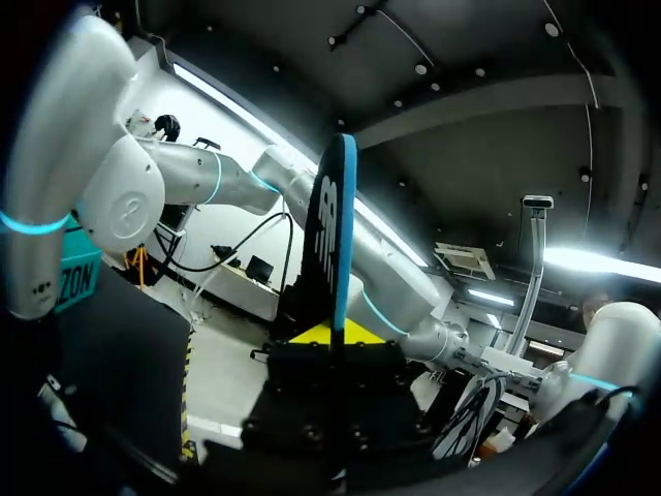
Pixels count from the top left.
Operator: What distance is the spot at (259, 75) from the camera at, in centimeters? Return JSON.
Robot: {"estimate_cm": 229.4}
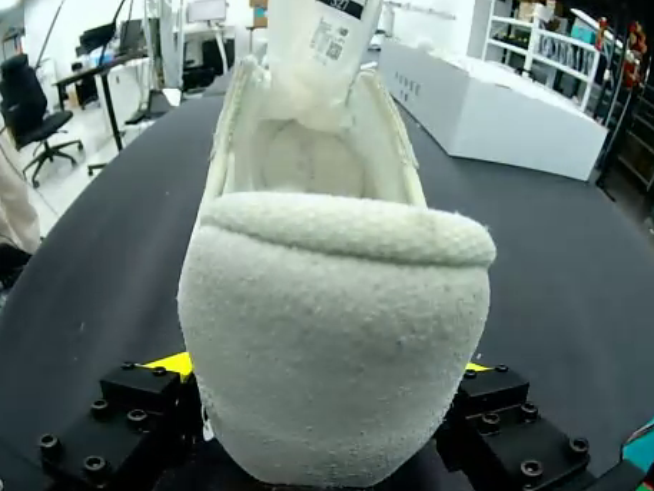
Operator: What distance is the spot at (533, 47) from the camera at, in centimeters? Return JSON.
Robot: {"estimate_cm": 248.2}
